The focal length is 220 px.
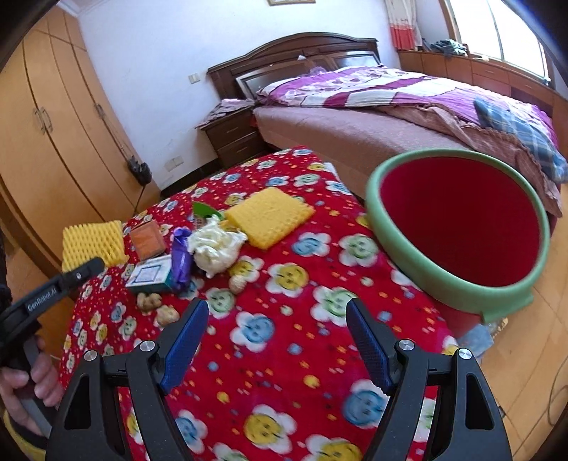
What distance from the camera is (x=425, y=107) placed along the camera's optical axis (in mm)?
525

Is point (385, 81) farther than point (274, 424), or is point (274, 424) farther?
point (385, 81)

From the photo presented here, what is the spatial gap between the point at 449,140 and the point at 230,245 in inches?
27.24

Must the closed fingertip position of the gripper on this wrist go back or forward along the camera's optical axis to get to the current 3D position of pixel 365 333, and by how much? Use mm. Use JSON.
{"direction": "back", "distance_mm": 42}

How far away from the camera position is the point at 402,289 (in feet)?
0.501

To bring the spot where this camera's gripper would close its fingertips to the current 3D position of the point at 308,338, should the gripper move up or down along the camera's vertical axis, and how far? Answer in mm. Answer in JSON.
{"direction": "down", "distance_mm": 37}

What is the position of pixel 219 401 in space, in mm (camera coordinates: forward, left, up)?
(138, 48, -128)

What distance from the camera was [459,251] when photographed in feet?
1.006

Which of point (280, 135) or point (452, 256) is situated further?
point (280, 135)

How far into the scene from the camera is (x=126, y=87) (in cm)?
118.6

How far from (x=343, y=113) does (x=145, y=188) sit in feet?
4.980

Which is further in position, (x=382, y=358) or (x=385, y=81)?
(x=385, y=81)

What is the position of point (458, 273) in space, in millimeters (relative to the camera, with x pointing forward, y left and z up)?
(322, -352, -61)

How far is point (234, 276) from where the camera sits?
0.212 m

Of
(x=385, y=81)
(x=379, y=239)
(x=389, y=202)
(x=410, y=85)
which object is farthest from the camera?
(x=385, y=81)

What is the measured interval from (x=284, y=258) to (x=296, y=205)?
71 mm

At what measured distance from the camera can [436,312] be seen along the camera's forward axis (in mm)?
132

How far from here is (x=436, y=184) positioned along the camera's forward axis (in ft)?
0.876

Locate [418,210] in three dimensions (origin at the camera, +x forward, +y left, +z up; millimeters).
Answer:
(301, -226, 53)

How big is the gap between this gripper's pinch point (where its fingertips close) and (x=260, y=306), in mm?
70

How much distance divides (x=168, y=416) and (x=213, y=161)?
85.82 inches

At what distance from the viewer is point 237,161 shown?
1.730 metres

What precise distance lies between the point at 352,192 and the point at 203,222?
0.756 meters

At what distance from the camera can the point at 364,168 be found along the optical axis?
0.748 metres

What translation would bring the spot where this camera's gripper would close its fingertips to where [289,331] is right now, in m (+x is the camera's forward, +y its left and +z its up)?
(0.038, -0.007, -0.035)

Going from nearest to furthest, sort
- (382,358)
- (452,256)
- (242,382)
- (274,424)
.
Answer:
(382,358)
(274,424)
(242,382)
(452,256)

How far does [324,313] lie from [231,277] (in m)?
0.107
